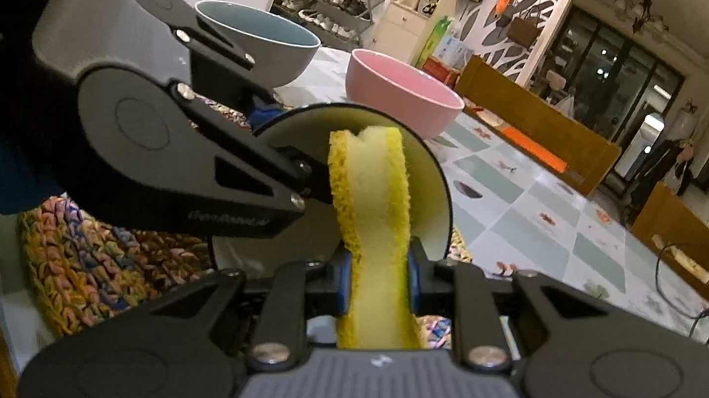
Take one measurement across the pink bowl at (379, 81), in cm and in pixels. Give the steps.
Actual size ~ 14.1 cm
Opposite edges: (348, 66), (453, 120)
Apparent size = sqrt((453 - 348)**2 + (120 - 66)**2) = 118 px
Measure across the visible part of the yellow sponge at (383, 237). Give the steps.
Actual size ~ 2.3 cm
Opposite edges: (343, 240), (409, 236)
Apparent size = sqrt((409 - 343)**2 + (240 - 236)**2) = 66 px
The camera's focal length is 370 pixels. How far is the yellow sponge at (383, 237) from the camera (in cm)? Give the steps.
Depth = focal length * actual size / apparent size = 370 * 2.3 / 66 = 12.9 cm
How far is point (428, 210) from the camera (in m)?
0.18
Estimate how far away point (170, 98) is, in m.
0.10
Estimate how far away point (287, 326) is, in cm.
6.5
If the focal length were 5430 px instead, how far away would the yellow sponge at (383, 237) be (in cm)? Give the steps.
Depth = focal length * actual size / apparent size = 5430 * 2.3 / 66 = 189.2 cm
